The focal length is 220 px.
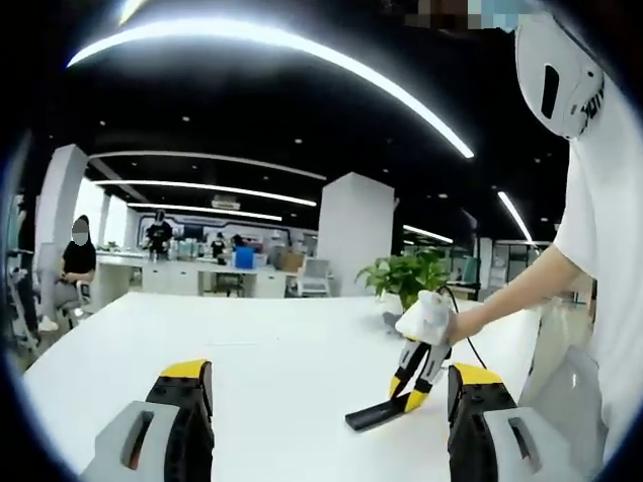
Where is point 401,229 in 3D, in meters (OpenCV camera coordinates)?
(1.473, -0.230, 3.771)

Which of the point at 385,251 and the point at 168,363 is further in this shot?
the point at 385,251

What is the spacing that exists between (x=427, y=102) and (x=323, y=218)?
2.438 metres

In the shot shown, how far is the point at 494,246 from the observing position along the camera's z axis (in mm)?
4622

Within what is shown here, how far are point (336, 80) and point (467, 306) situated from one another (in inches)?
80.14

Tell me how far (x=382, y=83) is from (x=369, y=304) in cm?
162.0

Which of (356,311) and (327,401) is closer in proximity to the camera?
(327,401)

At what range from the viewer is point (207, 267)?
2.290m

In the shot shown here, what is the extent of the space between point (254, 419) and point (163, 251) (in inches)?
121.34

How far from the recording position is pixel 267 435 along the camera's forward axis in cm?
20.1

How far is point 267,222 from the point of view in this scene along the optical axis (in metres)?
4.629

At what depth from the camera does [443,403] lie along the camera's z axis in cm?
26.4

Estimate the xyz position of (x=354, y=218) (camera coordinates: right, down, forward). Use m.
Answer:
(0.463, -0.320, 2.959)

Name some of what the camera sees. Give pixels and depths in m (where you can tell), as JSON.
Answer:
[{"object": "white shirt", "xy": [616, 251]}, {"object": "potted plant", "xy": [408, 282], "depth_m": 0.728}, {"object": "table", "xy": [261, 352], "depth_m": 0.480}]

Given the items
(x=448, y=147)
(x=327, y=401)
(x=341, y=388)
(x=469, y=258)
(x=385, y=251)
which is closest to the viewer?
(x=327, y=401)

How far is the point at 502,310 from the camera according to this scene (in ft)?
0.724

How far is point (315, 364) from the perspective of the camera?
0.453m

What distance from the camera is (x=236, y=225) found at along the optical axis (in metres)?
4.418
